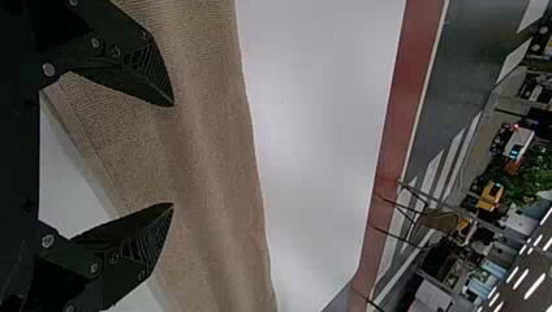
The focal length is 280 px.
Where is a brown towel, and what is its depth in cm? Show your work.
Location: (165, 154)
Edges: (91, 170), (253, 147)
Apparent size = sqrt((253 - 91)**2 + (170 - 147)**2) = 164 px
True size ~ 16.3 cm
Depth = focal length * true size / apparent size = 280 * 16.3 / 164 = 27.8 cm
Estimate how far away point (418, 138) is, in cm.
339.8
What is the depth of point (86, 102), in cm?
20.3
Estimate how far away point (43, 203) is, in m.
0.211
